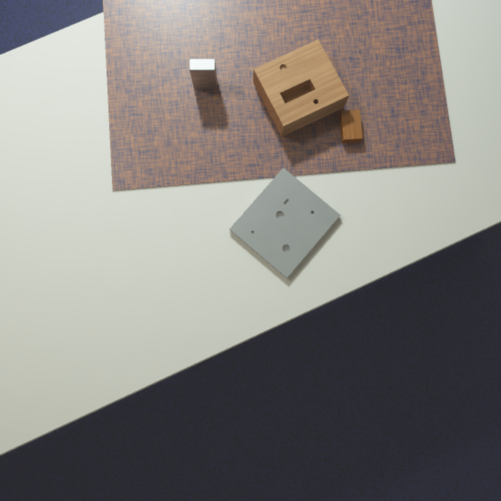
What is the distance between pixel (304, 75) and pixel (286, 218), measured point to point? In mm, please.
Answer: 225
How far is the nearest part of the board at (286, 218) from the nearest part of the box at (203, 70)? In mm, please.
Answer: 172
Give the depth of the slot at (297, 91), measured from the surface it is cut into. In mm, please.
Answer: 19
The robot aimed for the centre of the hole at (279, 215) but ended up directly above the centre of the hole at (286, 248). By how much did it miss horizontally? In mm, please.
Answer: 54
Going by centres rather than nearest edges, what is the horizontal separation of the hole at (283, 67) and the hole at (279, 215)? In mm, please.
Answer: 228
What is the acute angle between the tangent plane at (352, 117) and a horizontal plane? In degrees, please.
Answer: 0
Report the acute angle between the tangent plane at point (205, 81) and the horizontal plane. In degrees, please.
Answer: 90
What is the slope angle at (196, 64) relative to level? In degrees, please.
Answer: 1
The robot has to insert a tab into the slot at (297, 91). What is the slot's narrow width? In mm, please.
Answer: 19
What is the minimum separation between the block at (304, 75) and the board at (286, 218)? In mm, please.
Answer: 53
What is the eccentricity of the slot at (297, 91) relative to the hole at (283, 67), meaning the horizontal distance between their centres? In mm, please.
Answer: 45
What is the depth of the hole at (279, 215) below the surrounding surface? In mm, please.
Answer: 5
